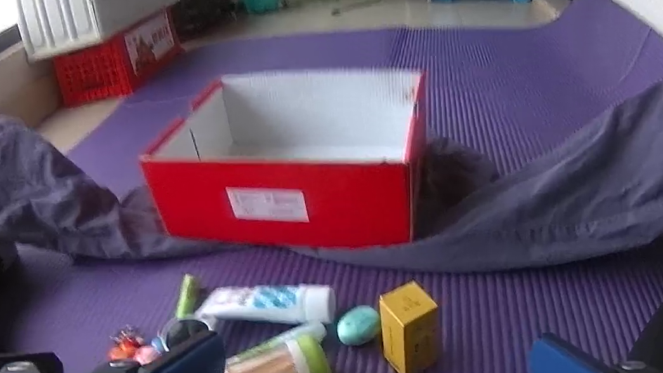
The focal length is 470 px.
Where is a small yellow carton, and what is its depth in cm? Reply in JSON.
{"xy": [409, 314], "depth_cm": 33.1}
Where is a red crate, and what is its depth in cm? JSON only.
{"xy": [113, 68], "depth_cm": 99.0}
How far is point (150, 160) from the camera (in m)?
0.448
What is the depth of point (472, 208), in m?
0.482
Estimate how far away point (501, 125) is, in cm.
71.2
